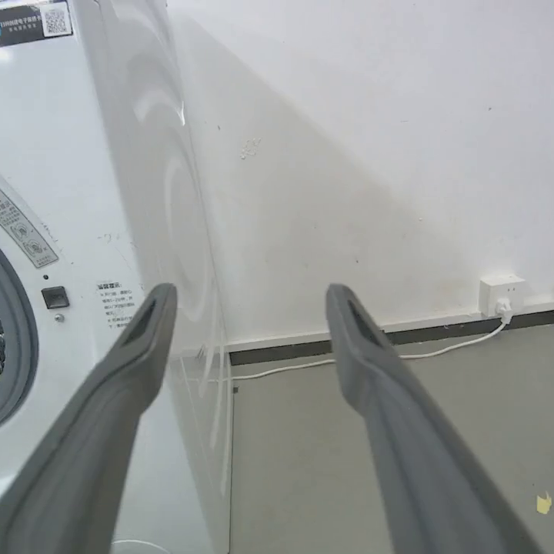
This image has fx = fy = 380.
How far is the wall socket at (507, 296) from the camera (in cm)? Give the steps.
Actual span ≈ 10.8 cm
Edges: (479, 296), (525, 296)
Span in pixels = 525 − 479 = 46 px
Depth = focal length × actual span / span in pixels = 380 × 10.8 / 46 = 89.2 cm
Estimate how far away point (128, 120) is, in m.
0.359
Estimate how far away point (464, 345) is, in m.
0.937
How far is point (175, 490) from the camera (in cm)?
44.1
